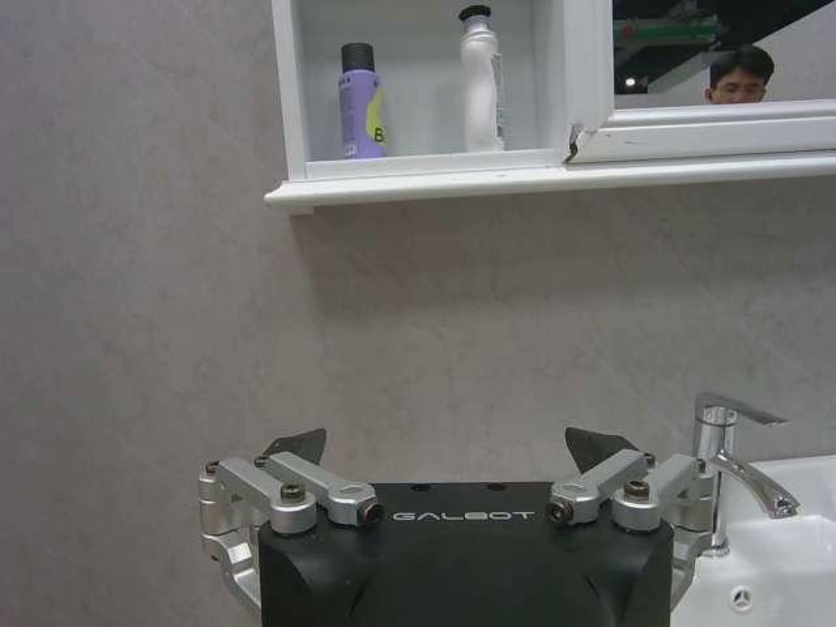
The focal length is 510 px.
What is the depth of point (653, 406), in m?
0.656
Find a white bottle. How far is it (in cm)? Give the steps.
Position in the image: (481, 82)
Endpoints: (464, 79), (499, 77)
Span in the image = sqrt((499 - 464)^2 + (79 - 77)^2) = 35 px
Actual span ≈ 3.5 cm
Distance from the camera = focal length * actual span / span in the image = 510 * 3.5 / 35 = 51.0 cm
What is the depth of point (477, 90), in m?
0.510
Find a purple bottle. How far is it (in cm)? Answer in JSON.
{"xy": [359, 103], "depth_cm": 51.3}
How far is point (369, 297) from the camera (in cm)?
61.0
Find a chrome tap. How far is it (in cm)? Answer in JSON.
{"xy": [726, 444], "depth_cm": 57.2}
